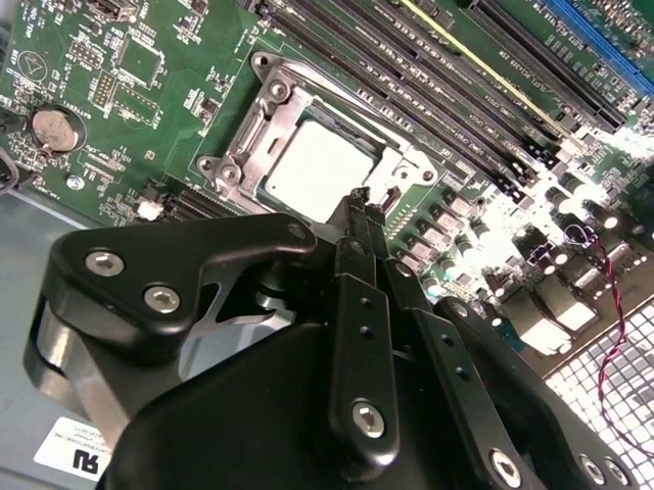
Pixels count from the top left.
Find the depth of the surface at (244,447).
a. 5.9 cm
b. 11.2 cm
a. 5.9 cm
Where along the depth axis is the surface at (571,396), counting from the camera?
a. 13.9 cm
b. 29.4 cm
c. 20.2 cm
c. 20.2 cm
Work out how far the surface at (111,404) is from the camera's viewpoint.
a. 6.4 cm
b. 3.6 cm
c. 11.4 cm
a. 6.4 cm
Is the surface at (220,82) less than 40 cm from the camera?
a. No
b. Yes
b. Yes
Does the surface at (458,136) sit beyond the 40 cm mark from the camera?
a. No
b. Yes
a. No
